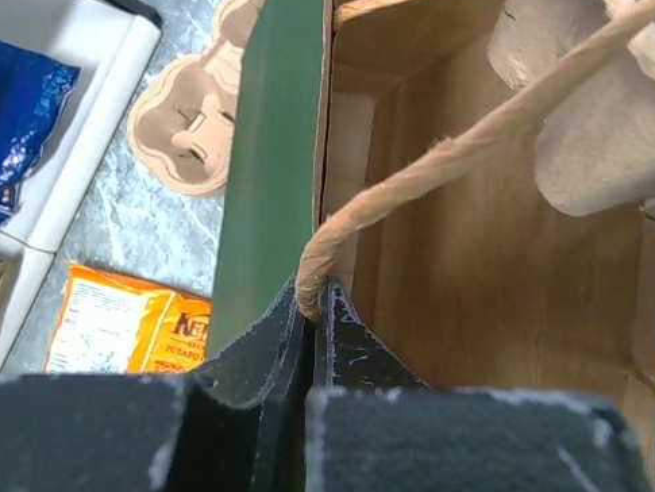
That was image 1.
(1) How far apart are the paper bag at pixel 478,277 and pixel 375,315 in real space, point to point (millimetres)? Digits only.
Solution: 74
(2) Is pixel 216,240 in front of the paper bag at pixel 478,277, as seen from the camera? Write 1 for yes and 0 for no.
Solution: 0
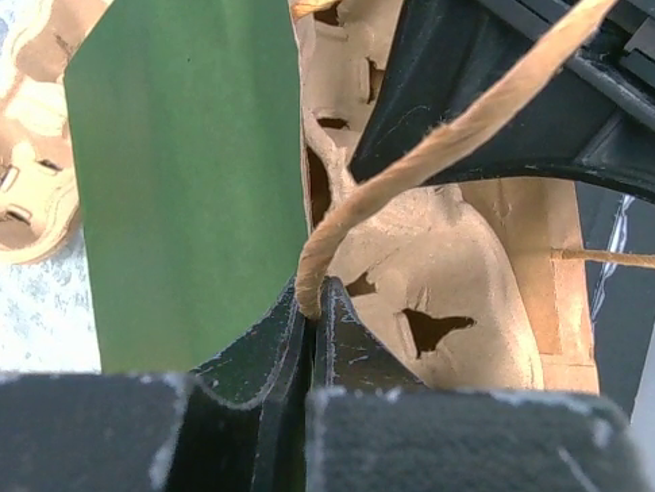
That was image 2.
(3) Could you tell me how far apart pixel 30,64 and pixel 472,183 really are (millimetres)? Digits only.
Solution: 329
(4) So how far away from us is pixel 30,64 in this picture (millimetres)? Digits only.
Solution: 376
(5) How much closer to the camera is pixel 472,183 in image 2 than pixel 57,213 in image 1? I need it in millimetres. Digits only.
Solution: 249
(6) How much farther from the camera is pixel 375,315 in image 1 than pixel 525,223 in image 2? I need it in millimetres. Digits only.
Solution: 74
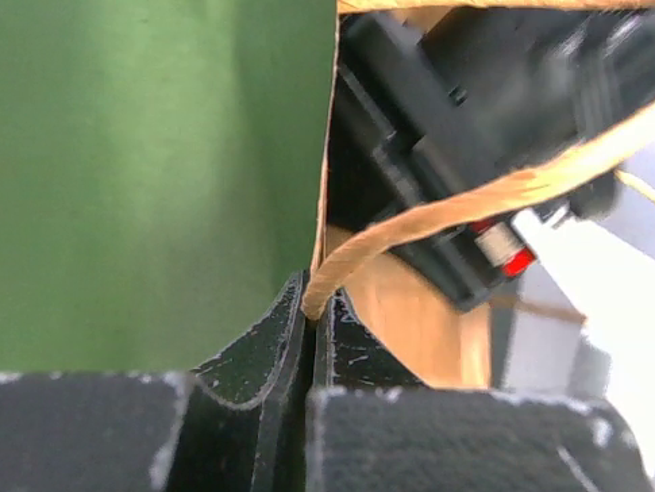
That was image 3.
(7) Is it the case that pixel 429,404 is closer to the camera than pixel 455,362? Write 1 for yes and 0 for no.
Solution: 1
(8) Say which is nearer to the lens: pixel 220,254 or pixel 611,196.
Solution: pixel 611,196
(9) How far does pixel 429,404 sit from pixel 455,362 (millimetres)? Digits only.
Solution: 224
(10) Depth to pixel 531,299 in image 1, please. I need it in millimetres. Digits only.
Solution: 214
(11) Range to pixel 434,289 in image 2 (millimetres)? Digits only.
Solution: 226
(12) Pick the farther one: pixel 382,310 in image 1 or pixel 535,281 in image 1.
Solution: pixel 382,310 in image 1
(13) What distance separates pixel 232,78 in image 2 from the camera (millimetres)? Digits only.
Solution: 160
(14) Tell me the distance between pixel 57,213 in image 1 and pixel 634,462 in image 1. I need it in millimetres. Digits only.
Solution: 519
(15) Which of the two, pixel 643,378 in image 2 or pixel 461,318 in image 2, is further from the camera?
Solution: pixel 643,378 in image 2
